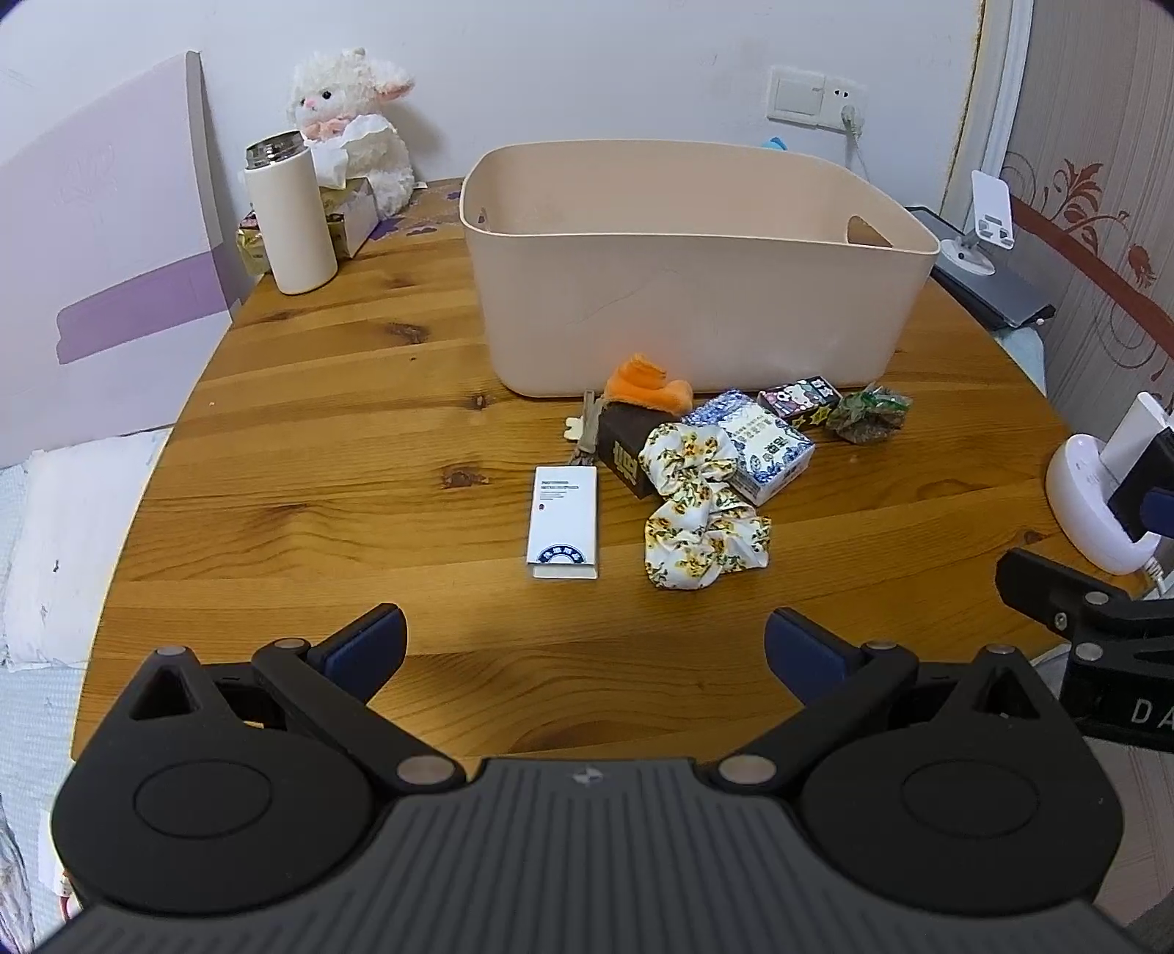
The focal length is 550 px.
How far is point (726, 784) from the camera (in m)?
0.057
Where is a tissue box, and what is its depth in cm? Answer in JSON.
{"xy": [353, 210], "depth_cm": 48.0}
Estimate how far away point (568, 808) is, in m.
0.054
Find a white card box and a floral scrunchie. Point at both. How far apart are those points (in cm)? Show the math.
White card box: at (563, 523), depth: about 25.9 cm
Floral scrunchie: at (698, 507), depth: about 24.1 cm
Offset in the image plane: about 6.1 cm
Depth offset = 25.9 - 24.1 = 1.8 cm
Straight-line distance = sqrt(offset in the image plane^2 + depth offset^2) = sqrt(6.1^2 + 1.8^2) = 6.4 cm
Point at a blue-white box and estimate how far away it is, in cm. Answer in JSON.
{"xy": [764, 445], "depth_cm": 28.3}
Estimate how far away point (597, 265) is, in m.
0.254
